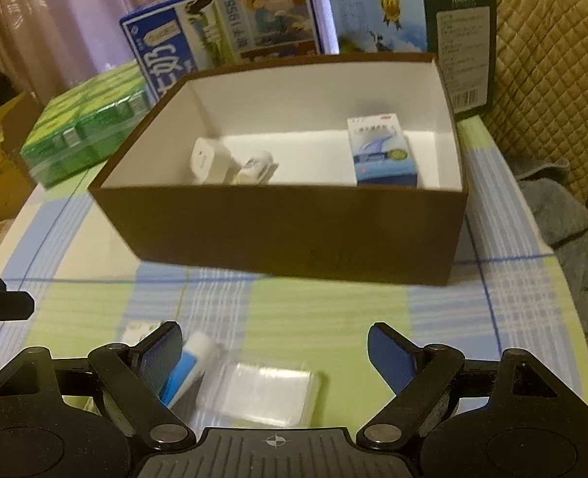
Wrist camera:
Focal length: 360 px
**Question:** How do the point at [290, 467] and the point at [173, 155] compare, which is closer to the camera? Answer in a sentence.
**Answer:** Of the point at [290, 467] and the point at [173, 155], the lower depth value goes to the point at [290, 467].

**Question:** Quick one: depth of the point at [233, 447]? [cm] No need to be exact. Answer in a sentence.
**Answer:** Seen from the camera, the point at [233, 447] lies at a depth of 5 centimeters.

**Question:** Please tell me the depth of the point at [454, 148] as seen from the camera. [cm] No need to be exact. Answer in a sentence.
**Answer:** The distance between the lens and the point at [454, 148] is 28 centimeters.

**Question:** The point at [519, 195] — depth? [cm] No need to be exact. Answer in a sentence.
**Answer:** The point at [519, 195] appears at a camera distance of 36 centimeters.

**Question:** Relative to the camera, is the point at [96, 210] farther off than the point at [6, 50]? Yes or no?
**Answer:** No

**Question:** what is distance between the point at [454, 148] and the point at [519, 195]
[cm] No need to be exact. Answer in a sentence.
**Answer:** A straight line from the point at [454, 148] to the point at [519, 195] would be 15 centimeters long.

